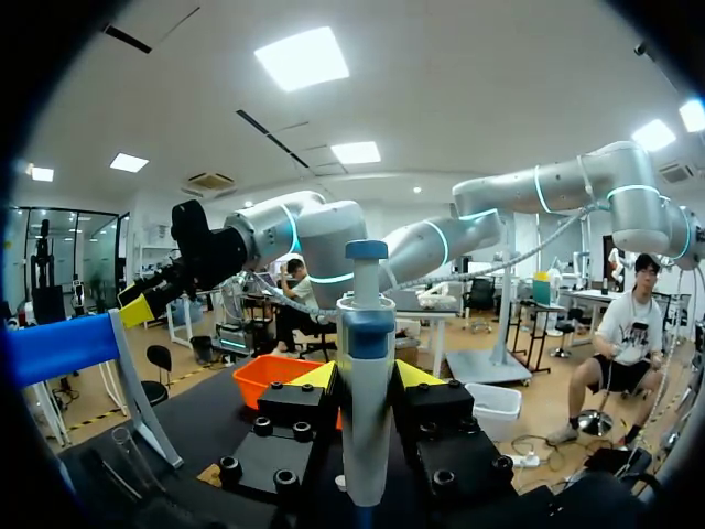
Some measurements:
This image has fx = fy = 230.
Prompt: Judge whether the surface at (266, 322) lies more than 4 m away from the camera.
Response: no

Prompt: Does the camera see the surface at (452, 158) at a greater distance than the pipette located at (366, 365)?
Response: yes

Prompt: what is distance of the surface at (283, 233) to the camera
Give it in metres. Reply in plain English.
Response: It's roughly 0.33 m from the lens.

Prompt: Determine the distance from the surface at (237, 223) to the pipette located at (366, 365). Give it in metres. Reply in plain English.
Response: Around 0.28 m, point to point.

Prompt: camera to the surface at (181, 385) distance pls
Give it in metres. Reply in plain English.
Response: 1.49 m, roughly.

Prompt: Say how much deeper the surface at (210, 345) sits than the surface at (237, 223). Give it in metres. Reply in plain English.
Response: About 1.85 m further away.

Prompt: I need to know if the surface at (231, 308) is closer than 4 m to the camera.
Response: yes

